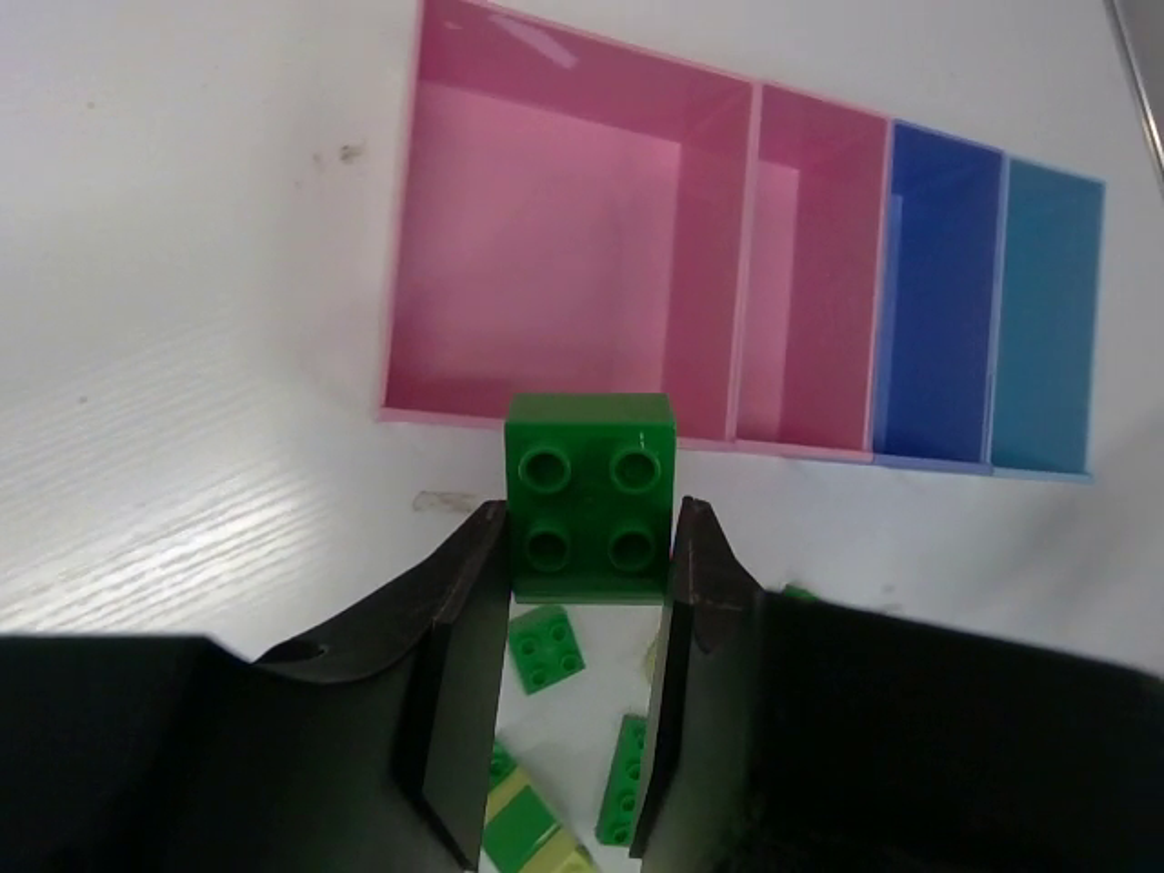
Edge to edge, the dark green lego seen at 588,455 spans 0.03 m.
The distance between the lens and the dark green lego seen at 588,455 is 0.14 m.
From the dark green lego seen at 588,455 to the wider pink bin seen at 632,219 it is 0.26 m.
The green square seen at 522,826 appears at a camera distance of 0.32 m.
